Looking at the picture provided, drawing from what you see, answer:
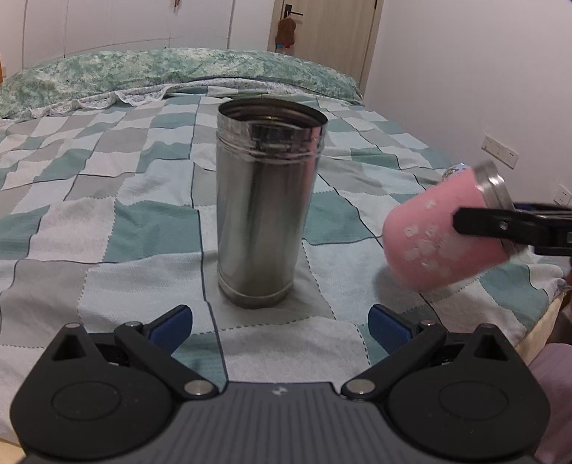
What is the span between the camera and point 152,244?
0.795 ft

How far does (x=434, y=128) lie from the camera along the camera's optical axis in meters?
1.607

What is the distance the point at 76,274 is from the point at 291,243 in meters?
0.179

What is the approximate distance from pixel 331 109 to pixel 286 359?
82.9 centimetres

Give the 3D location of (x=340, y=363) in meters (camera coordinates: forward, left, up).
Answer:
(0.175, -0.038, -0.092)

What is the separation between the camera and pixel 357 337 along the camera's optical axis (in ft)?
0.614

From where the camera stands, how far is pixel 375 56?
1.985m

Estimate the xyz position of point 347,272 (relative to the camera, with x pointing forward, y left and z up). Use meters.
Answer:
(0.258, -0.059, -0.039)

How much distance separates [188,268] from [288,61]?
97.5cm

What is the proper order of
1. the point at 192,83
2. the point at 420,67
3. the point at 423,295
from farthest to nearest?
the point at 420,67 > the point at 192,83 > the point at 423,295

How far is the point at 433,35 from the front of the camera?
1371 mm

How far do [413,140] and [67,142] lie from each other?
85.1 centimetres

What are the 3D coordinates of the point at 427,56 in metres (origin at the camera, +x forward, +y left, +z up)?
(1.496, -1.009, 1.260)

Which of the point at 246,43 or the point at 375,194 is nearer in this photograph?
the point at 375,194

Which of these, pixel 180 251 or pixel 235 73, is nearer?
pixel 180 251

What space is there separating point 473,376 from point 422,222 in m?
0.141

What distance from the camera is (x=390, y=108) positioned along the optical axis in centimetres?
198.6

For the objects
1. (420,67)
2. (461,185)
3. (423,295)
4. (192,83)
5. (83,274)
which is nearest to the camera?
(461,185)

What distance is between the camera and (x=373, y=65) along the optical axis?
205.9 cm

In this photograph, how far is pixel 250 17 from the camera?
5.158 feet

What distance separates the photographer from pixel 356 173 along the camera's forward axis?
0.448m

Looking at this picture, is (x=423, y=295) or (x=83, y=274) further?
(x=423, y=295)

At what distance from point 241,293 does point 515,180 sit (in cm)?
157.5
